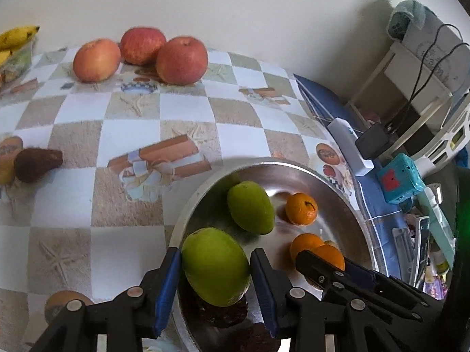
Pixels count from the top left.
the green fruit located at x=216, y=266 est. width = 3.6 centimetres
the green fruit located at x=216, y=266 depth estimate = 10.7 centimetres
